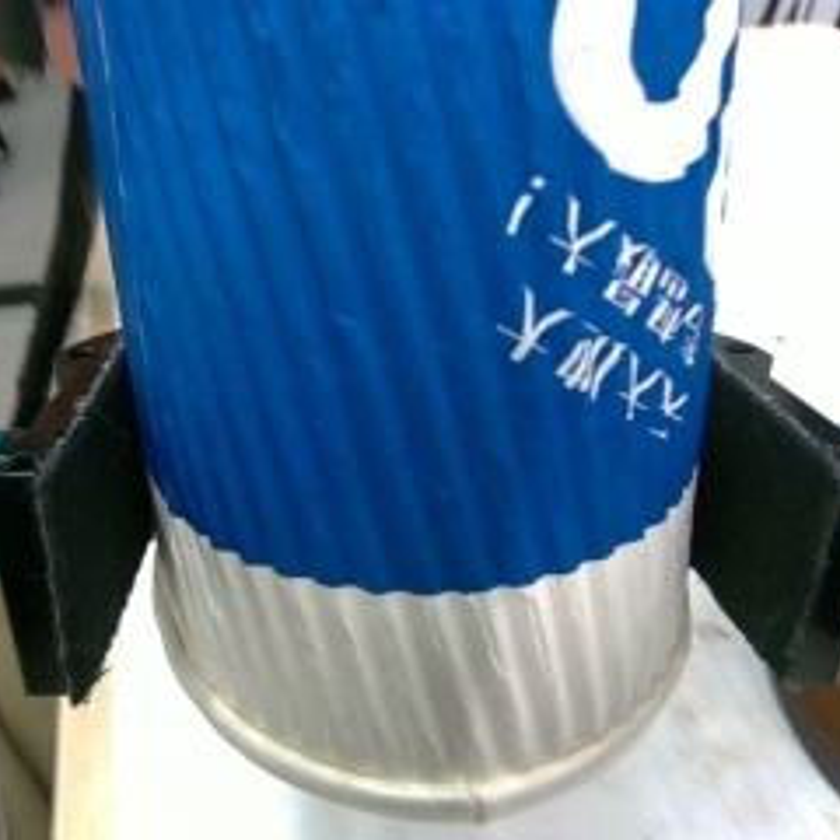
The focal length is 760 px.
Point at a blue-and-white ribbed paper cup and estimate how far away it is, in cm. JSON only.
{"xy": [411, 176], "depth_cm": 6.0}
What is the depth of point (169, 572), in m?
0.090
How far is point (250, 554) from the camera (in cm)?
7.7
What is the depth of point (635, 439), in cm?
7.4
